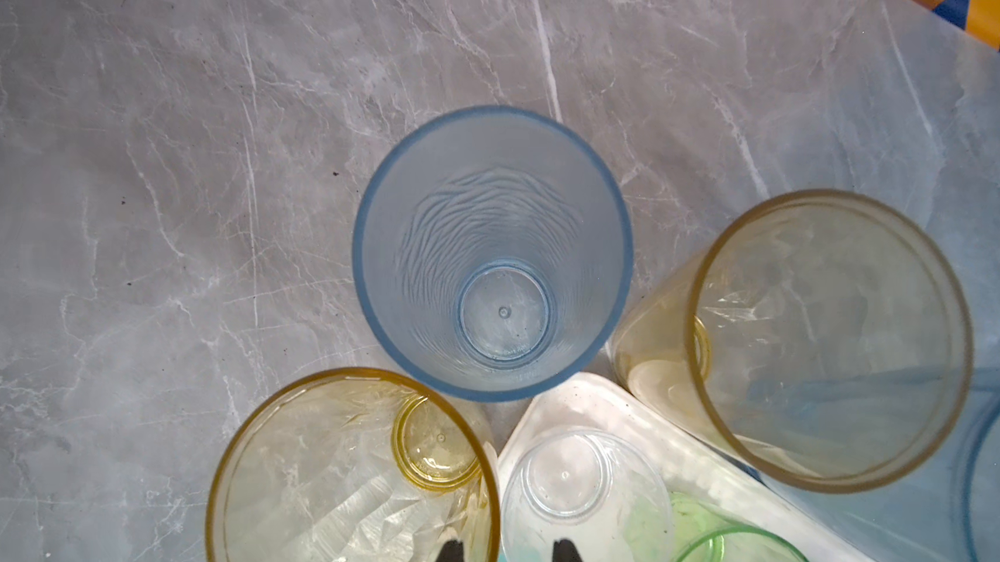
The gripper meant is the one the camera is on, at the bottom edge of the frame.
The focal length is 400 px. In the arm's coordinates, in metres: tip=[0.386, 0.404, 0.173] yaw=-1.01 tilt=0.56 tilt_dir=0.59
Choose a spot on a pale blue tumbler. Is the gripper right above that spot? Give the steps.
Pale blue tumbler: at (495, 341)
Where the gripper would land: (511, 533)
Offset right in the image ≈ -0.012 m
Offset up in the image ≈ 0.061 m
Image right, in the arm's axes = (cos(yaw), sin(yaw)) = (cos(-1.01), sin(-1.01)) = (0.532, -0.847)
Image up, in the arm's axes = (-sin(yaw), cos(yaw)) = (0.847, 0.532)
Move = offset right × image right + offset up × image up = -0.012 × (0.532, -0.847) + 0.061 × (0.847, 0.532) = (0.045, 0.043) m
Goal = tip + move = (0.386, 0.404) + (0.045, 0.043) = (0.431, 0.447) m
Distance to move = √(0.045² + 0.043²) = 0.062 m
Lined up (within 0.02 m)? 0.062 ≥ 0.02, so no
